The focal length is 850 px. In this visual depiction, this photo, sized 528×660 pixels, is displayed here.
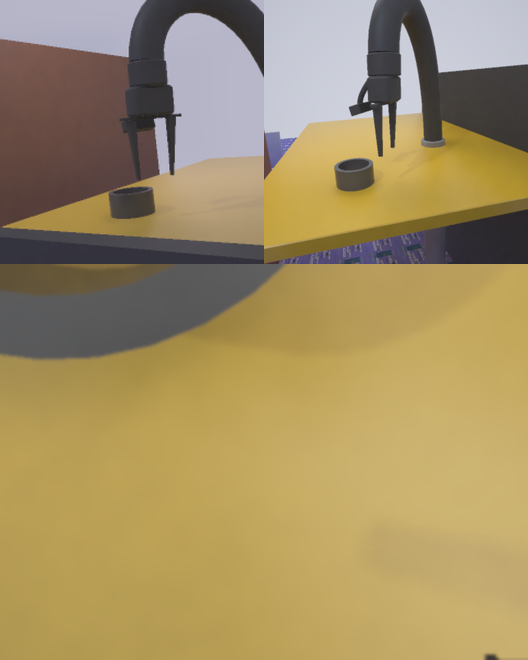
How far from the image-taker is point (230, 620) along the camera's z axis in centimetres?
18.8

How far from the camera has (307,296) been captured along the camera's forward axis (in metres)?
0.17

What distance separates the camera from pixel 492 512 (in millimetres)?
183

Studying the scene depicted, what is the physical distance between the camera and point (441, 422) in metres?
0.18

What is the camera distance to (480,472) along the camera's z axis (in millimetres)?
180
